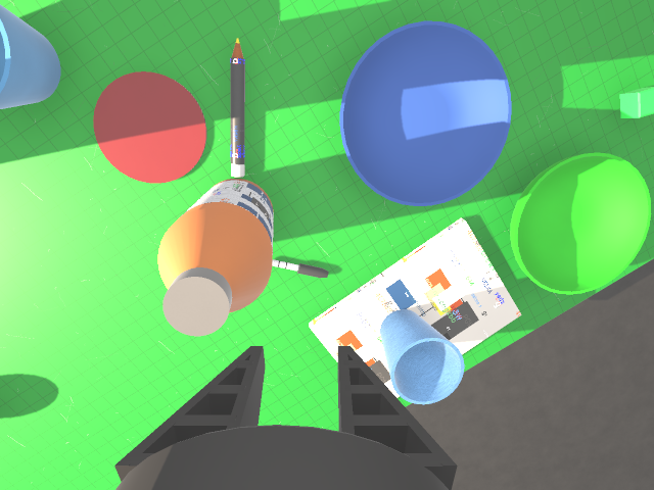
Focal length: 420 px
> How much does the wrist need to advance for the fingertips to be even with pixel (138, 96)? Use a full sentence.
Along where the gripper points, the separation between its tips and pixel (138, 96) is 0.263 meters.
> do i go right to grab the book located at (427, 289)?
yes
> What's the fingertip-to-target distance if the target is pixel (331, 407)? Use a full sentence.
Measured at the fingertips, my distance to pixel (331, 407) is 0.351 meters.
